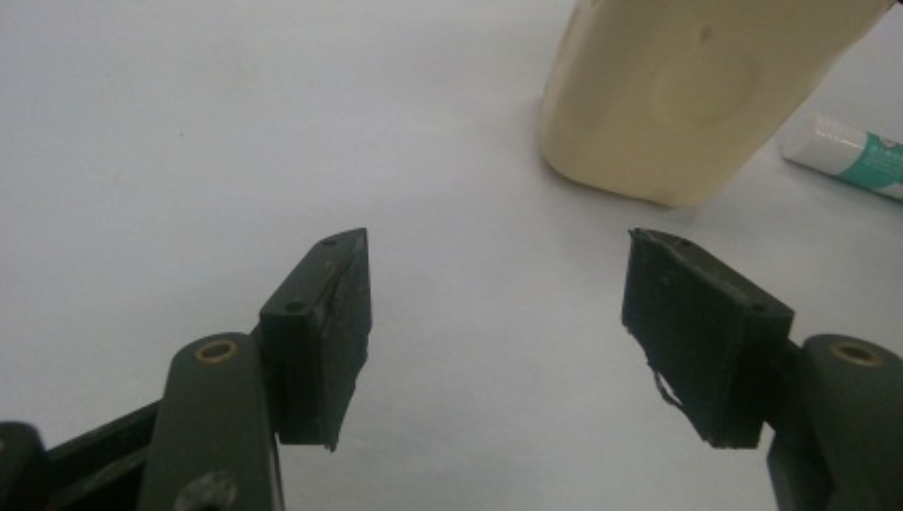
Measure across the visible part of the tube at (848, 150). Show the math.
True span ≈ 2.5 cm
Edges: (839, 178), (856, 130)
Span in the image = √((856 − 839)² + (178 − 130)²) = 51 px
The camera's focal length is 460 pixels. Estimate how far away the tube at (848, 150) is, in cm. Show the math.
Distance = focal length × true span ÷ span in the image = 460 × 2.5 ÷ 51 = 22.5 cm
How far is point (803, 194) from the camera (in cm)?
24.0
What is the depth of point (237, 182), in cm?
17.9
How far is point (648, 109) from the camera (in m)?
0.166
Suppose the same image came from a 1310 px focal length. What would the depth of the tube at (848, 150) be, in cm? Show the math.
Distance = focal length × true span ÷ span in the image = 1310 × 2.5 ÷ 51 = 64.2 cm
